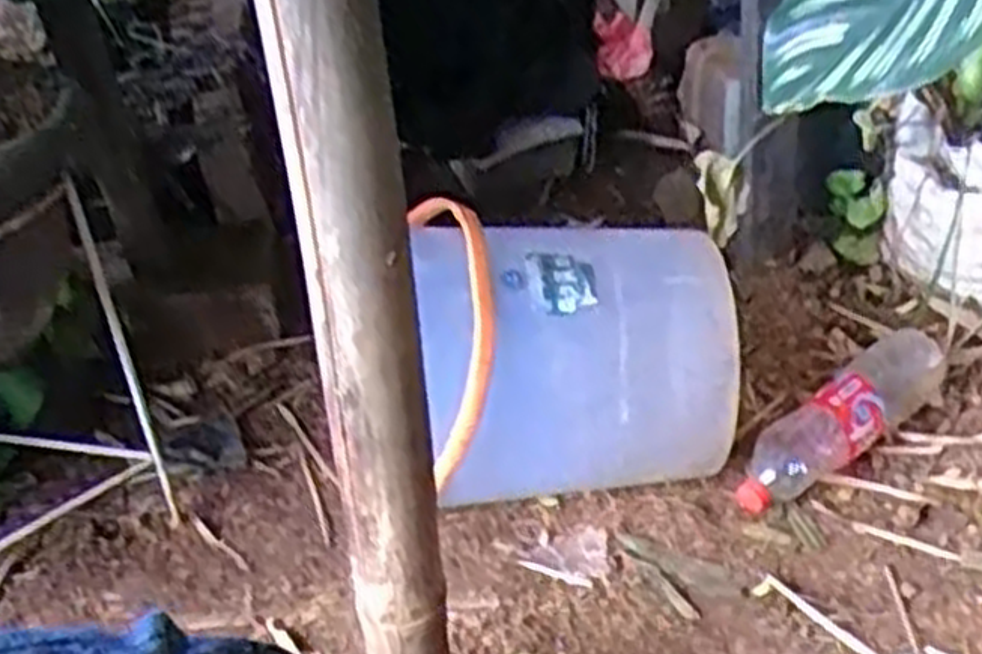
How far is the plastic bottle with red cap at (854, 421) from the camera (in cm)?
126.2
